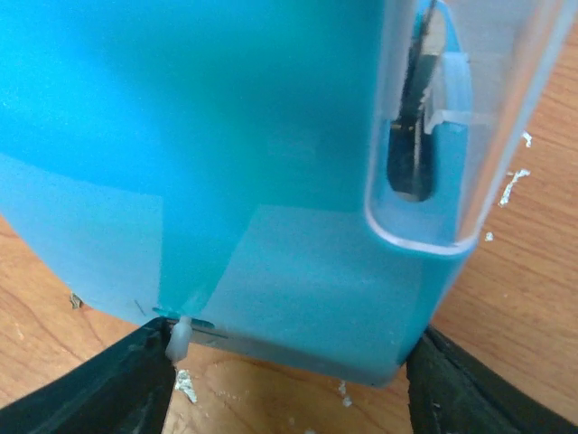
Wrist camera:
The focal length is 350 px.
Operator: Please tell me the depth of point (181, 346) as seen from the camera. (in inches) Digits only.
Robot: 3.7
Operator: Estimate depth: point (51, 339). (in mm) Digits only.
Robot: 128
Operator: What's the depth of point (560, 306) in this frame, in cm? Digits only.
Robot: 12.3
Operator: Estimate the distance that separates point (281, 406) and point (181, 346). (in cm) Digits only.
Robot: 4.5
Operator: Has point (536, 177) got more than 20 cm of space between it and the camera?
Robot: No.
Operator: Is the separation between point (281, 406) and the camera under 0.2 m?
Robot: Yes.
